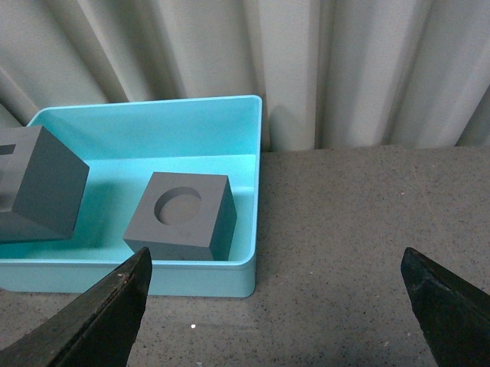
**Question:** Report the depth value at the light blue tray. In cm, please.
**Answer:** approx. 47.3 cm

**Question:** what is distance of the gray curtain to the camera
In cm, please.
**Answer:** approx. 41.7 cm

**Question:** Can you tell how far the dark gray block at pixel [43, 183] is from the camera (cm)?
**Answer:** approx. 32.0 cm

